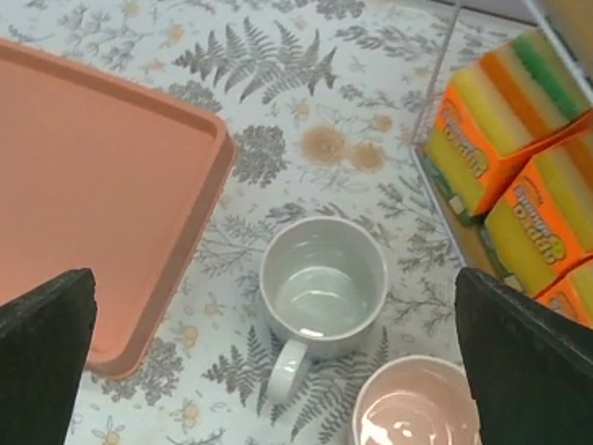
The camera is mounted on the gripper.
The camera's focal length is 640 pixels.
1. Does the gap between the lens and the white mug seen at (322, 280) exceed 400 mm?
yes
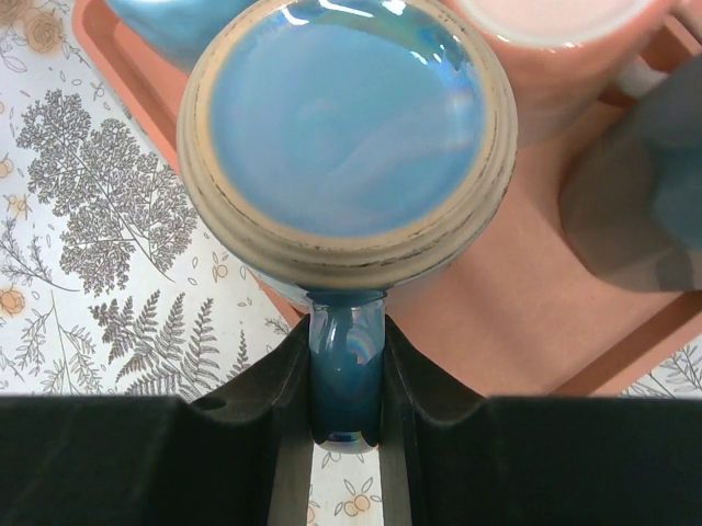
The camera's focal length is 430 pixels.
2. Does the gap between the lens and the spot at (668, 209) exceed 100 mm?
yes
